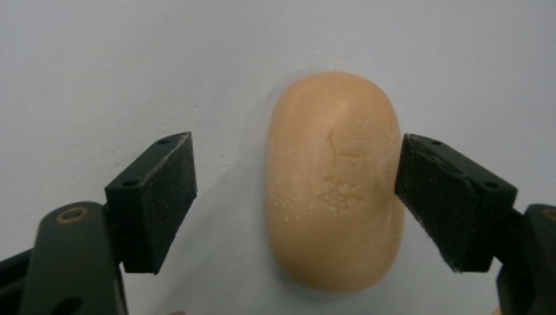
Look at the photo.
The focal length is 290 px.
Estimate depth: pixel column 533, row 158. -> Around 14.2 centimetres.
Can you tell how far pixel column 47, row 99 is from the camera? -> Around 14.1 centimetres.
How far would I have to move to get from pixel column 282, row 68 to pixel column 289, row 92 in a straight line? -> Around 2.4 centimetres.
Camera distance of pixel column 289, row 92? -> Around 12.9 centimetres.
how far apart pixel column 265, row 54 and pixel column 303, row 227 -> Around 9.0 centimetres.
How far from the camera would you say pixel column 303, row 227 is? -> Around 11.0 centimetres.
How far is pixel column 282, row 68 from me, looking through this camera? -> Around 14.7 centimetres.
